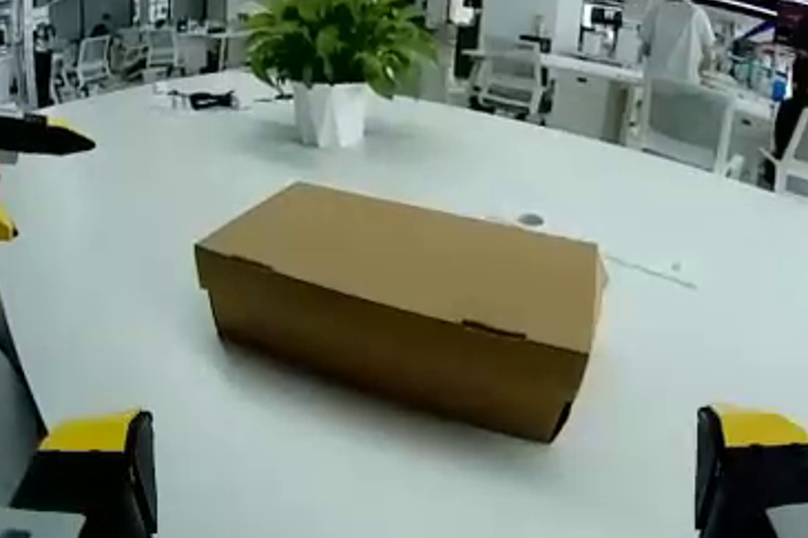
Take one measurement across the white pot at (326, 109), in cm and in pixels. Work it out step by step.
Actual size: about 13.5 cm
Edge pixels: (294, 114), (363, 116)
Size in pixels = sqrt((363 - 294)^2 + (116 - 114)^2) = 69 px
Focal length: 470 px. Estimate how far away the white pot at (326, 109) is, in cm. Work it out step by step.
Distance from the camera = focal length * actual size / size in pixels = 470 * 13.5 / 69 = 92.0 cm
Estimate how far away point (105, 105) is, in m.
1.254
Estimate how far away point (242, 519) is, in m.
0.222
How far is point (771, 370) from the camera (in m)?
0.354
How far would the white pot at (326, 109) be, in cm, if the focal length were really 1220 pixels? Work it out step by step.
Distance from the camera = focal length * actual size / size in pixels = 1220 * 13.5 / 69 = 238.7 cm
